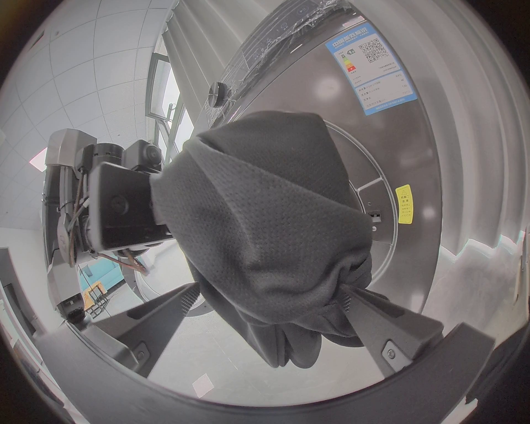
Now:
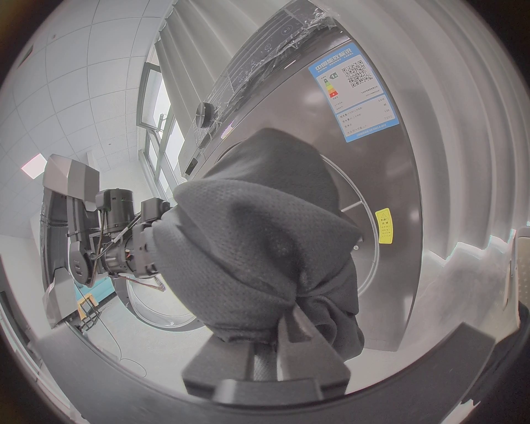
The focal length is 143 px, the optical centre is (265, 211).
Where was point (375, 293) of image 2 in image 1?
[390, 279]
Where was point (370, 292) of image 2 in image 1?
[385, 279]
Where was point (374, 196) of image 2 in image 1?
[394, 172]
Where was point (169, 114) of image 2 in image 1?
[179, 103]
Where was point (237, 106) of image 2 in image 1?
[252, 83]
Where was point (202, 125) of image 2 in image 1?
[215, 104]
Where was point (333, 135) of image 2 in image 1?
[351, 108]
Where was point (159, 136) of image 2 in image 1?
[169, 126]
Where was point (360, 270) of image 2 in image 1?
[376, 254]
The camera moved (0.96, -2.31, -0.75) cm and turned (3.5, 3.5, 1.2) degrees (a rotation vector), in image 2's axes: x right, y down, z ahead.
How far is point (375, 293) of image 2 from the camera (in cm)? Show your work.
Match in image 1: (390, 279)
Lens distortion: too large to triangulate
Depth ≈ 20.4 cm
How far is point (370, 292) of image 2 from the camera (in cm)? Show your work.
Match in image 1: (385, 279)
Lens distortion: too large to triangulate
Depth ≈ 21.2 cm
